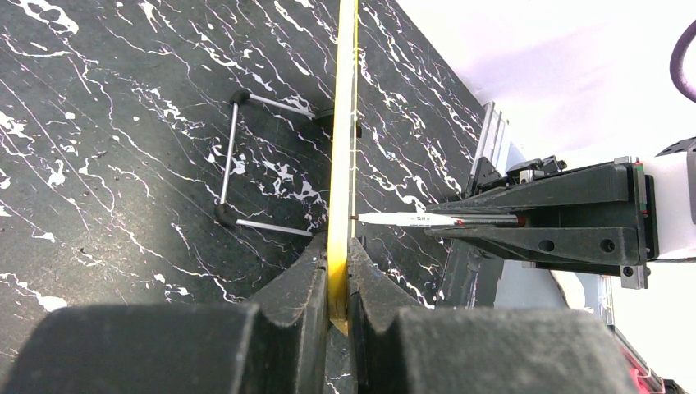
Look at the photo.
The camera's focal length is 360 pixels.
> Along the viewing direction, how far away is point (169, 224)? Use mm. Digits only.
310
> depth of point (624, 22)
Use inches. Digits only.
24
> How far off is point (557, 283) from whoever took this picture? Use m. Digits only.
0.74
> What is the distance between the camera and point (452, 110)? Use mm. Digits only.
692
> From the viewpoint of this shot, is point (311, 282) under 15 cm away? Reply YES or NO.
YES
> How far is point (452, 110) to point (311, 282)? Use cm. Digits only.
67
